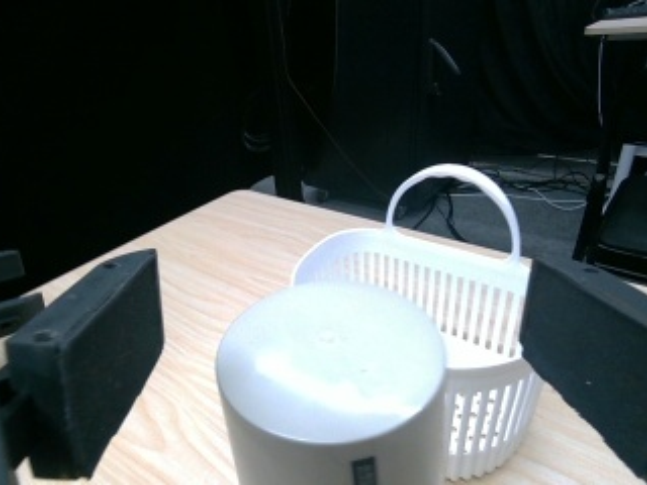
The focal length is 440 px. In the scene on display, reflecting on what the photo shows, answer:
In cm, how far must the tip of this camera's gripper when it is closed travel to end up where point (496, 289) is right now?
20.8

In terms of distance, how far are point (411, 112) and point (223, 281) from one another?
134.0 centimetres

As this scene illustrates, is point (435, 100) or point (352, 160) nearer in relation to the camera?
point (435, 100)

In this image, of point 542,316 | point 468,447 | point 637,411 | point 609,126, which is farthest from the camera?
point 609,126

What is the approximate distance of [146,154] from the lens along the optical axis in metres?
1.35

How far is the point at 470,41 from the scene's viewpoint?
1841 millimetres

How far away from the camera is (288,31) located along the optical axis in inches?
67.47

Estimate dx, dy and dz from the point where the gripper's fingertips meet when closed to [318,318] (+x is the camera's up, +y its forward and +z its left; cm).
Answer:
(-1.2, 0.4, 0.4)

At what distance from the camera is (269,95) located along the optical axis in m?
1.57

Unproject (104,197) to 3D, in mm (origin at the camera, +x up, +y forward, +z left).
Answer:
(135, 1263, 651)

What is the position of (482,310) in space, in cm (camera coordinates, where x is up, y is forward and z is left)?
(-4.6, 30.5, -10.8)

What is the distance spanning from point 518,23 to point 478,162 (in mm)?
646

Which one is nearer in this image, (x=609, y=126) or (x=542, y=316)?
(x=542, y=316)

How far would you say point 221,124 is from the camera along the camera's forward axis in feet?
5.23

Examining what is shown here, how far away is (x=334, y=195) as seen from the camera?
201.3cm

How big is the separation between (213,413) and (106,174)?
1137 mm

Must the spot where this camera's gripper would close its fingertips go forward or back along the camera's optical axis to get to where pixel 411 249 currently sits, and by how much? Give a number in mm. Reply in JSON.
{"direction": "forward", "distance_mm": 203}

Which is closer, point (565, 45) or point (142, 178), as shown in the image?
point (142, 178)

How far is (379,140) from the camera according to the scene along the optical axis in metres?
1.75

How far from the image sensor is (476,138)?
225.1cm

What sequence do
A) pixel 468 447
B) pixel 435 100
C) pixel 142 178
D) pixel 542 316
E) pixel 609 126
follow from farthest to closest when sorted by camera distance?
pixel 435 100 > pixel 142 178 > pixel 609 126 > pixel 468 447 > pixel 542 316

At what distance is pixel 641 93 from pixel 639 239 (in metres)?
0.28

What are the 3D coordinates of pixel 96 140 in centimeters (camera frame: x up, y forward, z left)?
(28.8, 120.0, 64.3)

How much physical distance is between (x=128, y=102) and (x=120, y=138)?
10.9cm

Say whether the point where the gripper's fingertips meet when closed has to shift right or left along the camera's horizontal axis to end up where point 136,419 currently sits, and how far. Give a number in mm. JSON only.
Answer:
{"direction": "left", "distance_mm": 141}

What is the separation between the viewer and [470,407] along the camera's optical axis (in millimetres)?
221

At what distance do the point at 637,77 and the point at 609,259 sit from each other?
1.133 ft
